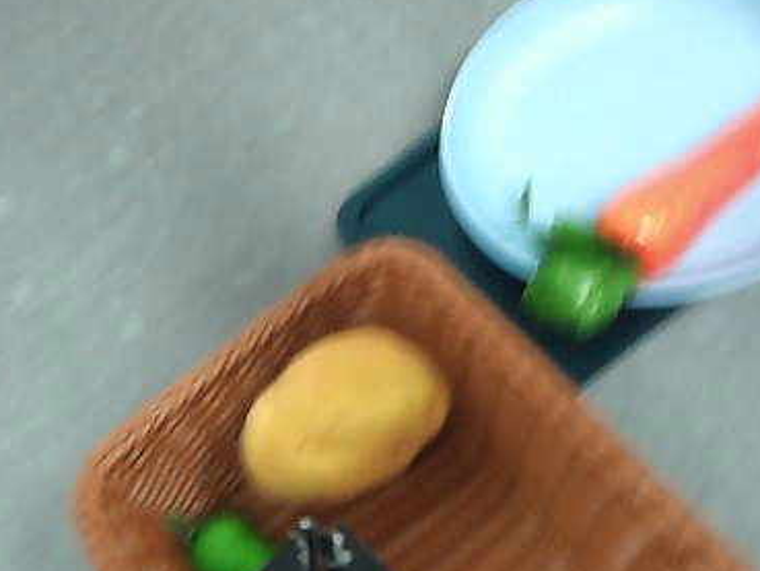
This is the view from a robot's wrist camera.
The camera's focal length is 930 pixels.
**gripper aperture needed for the yellow-brown potato near (355,407) in cm? Just the number.**
8.9

